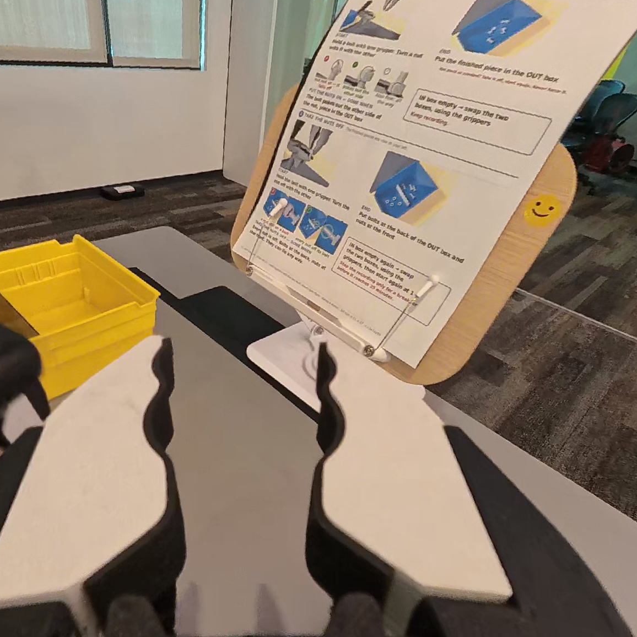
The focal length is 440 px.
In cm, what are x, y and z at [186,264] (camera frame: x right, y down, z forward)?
(-25.9, -9.9, 83.5)

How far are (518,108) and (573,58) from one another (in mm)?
46

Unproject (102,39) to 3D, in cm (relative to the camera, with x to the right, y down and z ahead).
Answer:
(-135.3, -169.8, 275.1)

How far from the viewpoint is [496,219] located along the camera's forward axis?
41.9cm

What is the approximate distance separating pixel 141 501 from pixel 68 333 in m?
0.46

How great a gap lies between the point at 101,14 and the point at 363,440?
135.66 inches

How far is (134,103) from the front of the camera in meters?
3.00

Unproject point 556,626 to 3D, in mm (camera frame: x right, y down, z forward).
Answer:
(31, 41, 60)

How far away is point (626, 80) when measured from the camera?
5508mm

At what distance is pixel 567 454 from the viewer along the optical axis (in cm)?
168.2

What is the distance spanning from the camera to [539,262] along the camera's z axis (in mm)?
3295

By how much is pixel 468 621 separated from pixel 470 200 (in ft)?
1.35

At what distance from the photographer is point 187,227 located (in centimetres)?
282.1

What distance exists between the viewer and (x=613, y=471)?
1655mm

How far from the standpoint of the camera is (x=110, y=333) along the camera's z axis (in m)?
0.51

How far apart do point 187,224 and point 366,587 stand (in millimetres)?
2984

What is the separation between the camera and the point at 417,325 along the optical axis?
17.61 inches
